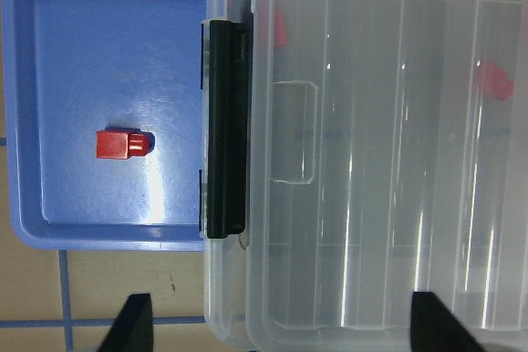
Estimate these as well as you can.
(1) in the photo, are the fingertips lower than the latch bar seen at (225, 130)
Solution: yes
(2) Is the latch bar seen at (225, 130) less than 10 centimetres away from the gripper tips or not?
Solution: no
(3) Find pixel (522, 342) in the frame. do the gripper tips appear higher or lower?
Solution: higher
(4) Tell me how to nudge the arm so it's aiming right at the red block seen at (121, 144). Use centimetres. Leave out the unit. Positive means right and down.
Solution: (-16.2, -2.3)
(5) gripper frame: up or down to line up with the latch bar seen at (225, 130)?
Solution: up
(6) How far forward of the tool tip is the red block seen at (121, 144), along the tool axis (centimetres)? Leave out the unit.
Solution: 33.1
